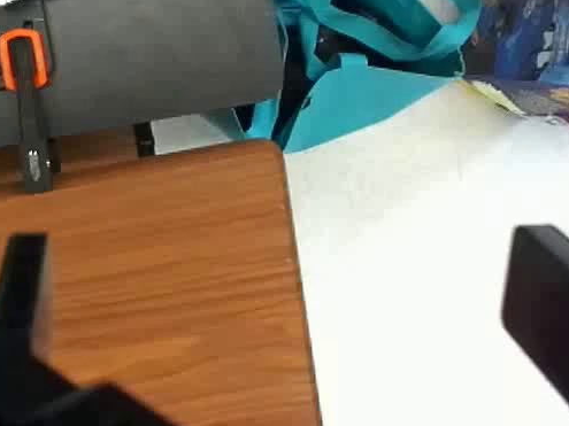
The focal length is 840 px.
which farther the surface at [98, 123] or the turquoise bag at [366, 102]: turquoise bag at [366, 102]
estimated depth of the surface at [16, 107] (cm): 52.0
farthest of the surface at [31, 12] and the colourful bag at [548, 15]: colourful bag at [548, 15]
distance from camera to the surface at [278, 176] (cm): 57.4
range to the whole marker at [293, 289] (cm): not found
